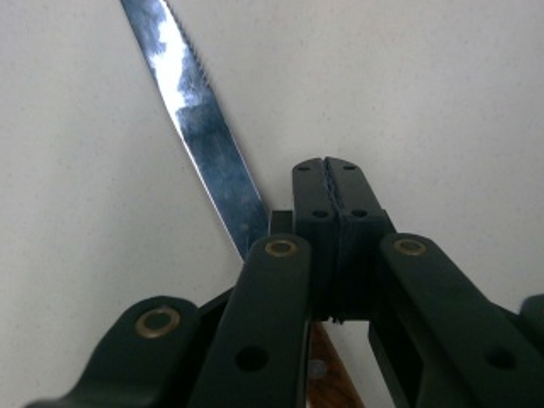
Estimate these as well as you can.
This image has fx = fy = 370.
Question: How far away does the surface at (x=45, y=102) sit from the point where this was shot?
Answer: Its depth is about 12.1cm.

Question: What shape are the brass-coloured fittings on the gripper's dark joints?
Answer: Round, like rings

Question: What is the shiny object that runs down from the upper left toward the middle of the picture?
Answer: It is a knife with a partly serrated blade.

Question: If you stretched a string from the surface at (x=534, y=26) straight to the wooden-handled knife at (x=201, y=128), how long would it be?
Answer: ~11.1cm

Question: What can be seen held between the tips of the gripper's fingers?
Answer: Nothing can be seen between the fingertips, which are closed together.

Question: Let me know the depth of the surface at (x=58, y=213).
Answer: The depth is 12.1cm.

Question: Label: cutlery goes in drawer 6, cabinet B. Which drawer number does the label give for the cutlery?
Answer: Drawer 6

